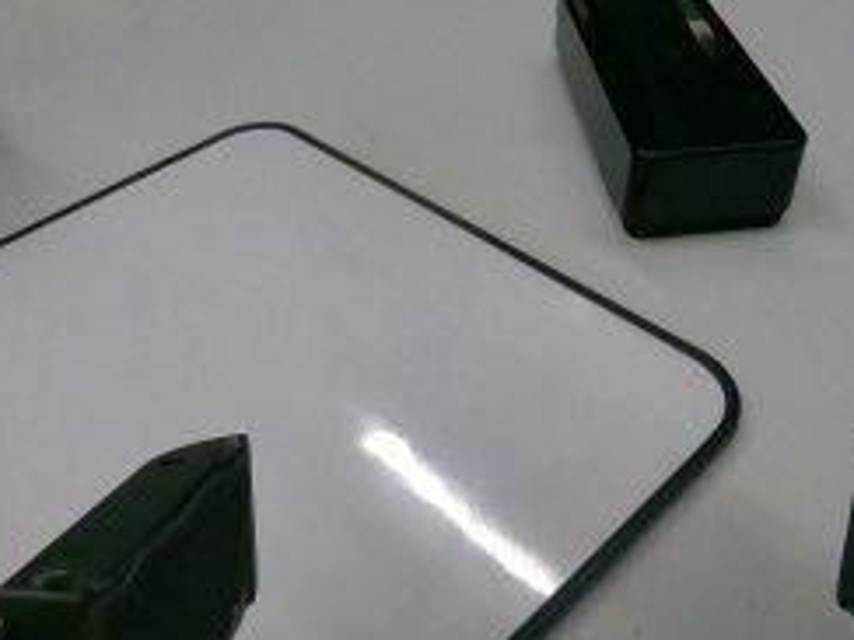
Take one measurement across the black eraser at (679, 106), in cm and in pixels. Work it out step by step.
True size ≈ 5.1 cm
Edges: (592, 139), (760, 77)
Size in pixels = sqrt((760 - 592)^2 + (139 - 77)^2) = 179 px
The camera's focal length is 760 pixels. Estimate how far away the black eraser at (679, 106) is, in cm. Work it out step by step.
Depth = focal length * true size / size in pixels = 760 * 5.1 / 179 = 21.7 cm
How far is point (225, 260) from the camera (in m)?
0.224
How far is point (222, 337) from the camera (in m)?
0.202
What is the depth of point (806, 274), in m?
0.209
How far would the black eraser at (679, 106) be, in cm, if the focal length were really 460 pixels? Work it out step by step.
Depth = focal length * true size / size in pixels = 460 * 5.1 / 179 = 13.1 cm
